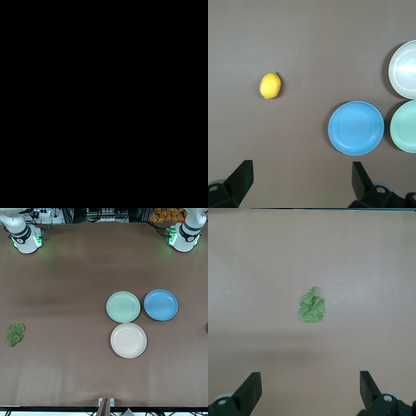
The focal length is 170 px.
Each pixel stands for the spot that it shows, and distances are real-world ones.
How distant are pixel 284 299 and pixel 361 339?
0.337 meters

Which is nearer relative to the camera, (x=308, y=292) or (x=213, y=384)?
(x=308, y=292)

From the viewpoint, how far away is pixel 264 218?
651 mm

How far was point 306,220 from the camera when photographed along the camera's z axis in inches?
25.15

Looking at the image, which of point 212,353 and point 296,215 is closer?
point 296,215

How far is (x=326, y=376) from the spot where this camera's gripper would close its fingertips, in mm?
531

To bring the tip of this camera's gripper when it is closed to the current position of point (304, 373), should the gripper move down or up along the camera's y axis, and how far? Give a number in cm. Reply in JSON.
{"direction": "down", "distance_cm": 18.0}

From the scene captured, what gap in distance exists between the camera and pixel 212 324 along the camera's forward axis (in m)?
0.683

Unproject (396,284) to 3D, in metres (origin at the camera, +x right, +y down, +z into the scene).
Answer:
(0.323, -0.107, 0.621)

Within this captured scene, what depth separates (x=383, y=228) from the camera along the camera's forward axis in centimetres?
61.7

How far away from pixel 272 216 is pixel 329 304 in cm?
40.1

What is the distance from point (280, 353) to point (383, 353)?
1.318 feet

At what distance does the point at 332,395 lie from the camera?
0.656m

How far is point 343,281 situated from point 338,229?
0.655 feet

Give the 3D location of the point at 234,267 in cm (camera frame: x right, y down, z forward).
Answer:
(-29.9, -17.4, 66.7)

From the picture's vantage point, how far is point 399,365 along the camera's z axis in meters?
0.632

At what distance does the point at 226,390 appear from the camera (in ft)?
2.260

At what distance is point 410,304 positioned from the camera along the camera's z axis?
62.0 centimetres

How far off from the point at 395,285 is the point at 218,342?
0.723 metres

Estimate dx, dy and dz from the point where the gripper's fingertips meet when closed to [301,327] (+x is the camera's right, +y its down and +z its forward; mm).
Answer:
(-41, 1, 492)

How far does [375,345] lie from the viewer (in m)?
0.636

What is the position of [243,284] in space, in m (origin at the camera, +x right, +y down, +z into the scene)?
(-0.264, -0.105, 0.667)

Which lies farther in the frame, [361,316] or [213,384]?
[213,384]

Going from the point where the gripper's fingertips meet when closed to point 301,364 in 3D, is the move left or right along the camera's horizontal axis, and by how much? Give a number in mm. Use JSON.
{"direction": "left", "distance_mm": 39}

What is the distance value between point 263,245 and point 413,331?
0.672 metres
